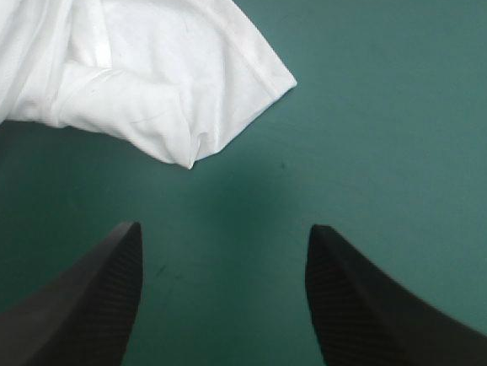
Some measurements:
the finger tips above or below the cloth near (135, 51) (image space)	below
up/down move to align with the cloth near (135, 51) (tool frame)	2.9 cm up
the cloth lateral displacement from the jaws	6.2 cm left
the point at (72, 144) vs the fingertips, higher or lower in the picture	higher
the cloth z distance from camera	29.8 cm
